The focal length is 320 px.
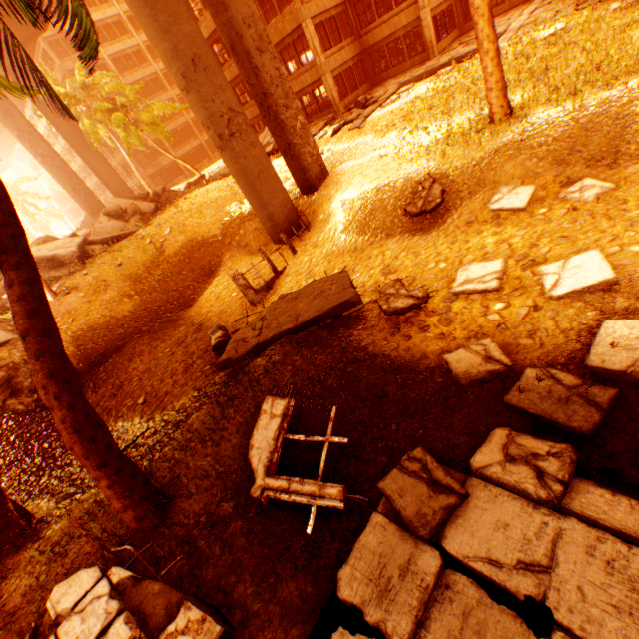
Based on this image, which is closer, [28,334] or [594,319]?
[28,334]

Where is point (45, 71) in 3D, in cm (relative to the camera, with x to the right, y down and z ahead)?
(-2536, -2296, 2956)

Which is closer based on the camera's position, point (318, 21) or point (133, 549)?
point (133, 549)

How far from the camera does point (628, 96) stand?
7.70m

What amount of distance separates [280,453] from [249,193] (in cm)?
1142

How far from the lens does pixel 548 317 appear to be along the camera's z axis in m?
5.16

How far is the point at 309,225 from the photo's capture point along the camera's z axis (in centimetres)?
1409

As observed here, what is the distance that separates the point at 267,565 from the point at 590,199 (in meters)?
9.24

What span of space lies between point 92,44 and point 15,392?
11440 millimetres

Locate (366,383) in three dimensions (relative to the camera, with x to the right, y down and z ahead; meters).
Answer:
(0.84, 1.14, 5.64)

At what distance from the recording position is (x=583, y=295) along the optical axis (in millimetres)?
5051

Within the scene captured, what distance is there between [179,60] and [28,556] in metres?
13.3

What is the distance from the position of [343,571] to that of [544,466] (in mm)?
2288

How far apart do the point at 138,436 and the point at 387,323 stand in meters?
6.46

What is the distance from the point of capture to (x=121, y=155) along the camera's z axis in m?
41.1

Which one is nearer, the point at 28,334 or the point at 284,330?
the point at 28,334

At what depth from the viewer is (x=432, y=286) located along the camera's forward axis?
676 cm

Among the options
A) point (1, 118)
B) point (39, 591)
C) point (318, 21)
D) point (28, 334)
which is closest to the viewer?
point (28, 334)

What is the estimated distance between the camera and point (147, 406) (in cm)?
877

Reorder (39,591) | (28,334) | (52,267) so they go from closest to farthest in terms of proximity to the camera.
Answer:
(28,334) < (39,591) < (52,267)

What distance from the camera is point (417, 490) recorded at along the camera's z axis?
11.4 feet

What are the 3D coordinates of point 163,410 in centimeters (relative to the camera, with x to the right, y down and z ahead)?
(-401, 234, 820)

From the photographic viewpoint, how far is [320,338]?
271 inches
